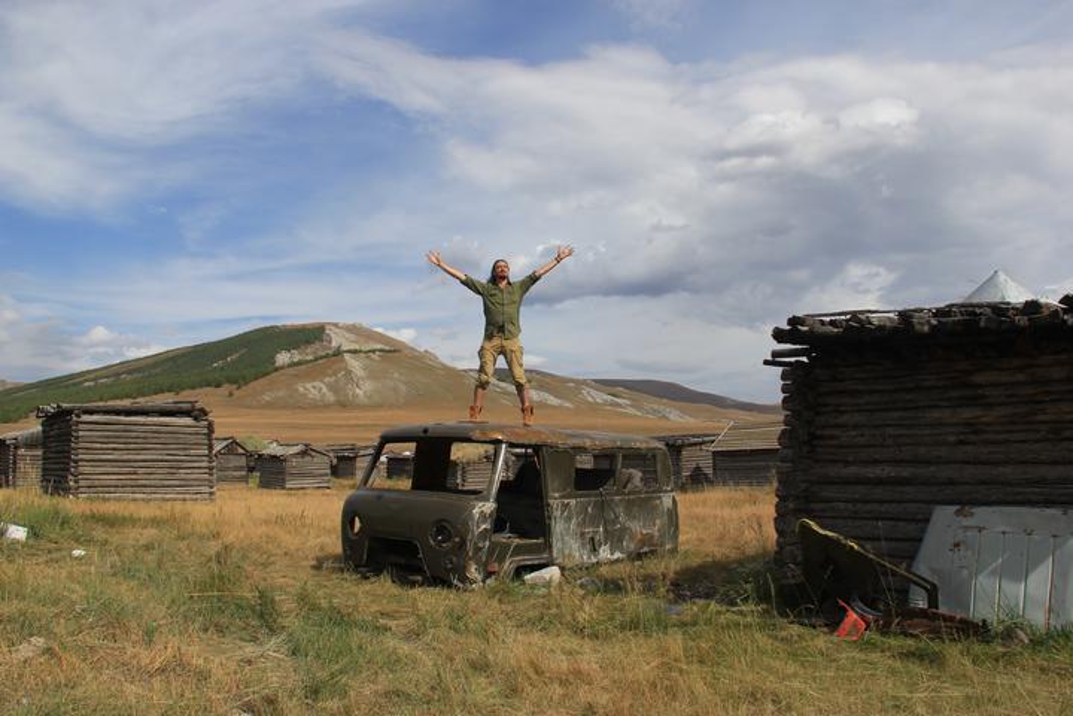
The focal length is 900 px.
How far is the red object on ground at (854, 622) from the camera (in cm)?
693.0
